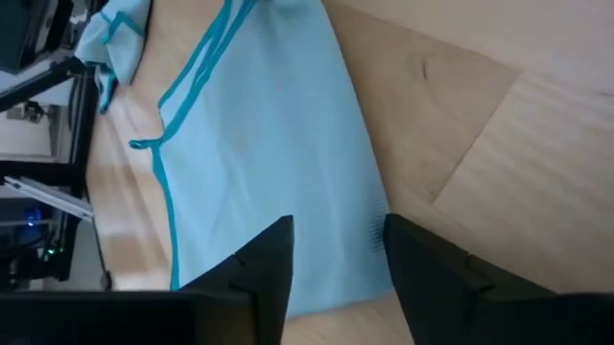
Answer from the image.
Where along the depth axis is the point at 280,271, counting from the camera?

about 8.0 cm

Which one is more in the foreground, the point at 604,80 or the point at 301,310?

the point at 604,80

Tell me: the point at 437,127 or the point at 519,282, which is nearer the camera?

the point at 519,282

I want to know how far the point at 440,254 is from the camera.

about 7.3 cm

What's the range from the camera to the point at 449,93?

about 8.6 cm

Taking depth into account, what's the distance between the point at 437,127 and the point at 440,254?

about 3.4 cm

